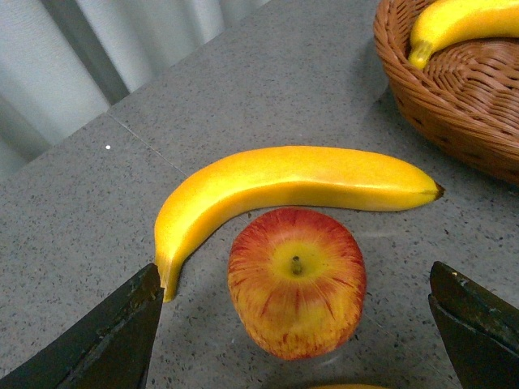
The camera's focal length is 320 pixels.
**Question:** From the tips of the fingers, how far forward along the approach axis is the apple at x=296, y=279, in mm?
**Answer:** Around 26 millimetres

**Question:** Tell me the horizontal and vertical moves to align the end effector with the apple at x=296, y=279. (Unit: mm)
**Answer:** Right 7 millimetres, down 31 millimetres

